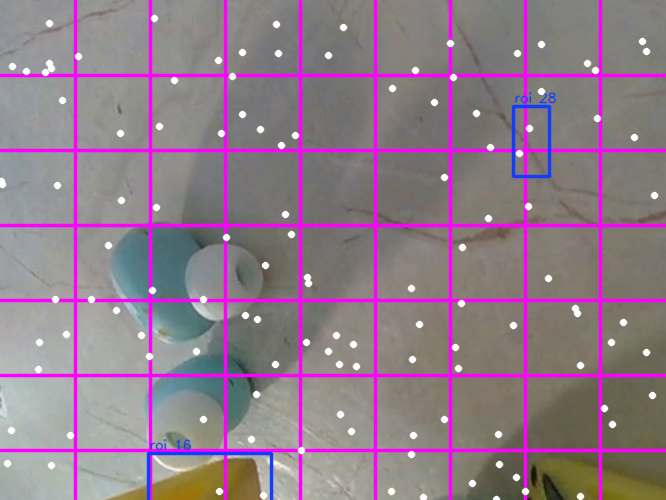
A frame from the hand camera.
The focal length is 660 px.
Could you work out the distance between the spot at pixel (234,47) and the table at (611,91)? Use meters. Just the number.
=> 0.06
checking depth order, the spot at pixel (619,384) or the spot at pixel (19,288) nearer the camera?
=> spot at pixel (619,384)
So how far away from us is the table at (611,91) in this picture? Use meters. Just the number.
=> 0.07
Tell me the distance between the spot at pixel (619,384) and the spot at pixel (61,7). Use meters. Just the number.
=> 0.12
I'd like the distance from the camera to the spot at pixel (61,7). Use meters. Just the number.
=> 0.13
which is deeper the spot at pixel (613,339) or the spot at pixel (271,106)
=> spot at pixel (271,106)
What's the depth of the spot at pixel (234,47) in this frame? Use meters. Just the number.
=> 0.10
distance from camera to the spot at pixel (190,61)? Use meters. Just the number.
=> 0.11
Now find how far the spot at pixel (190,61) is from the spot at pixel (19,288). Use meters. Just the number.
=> 0.09
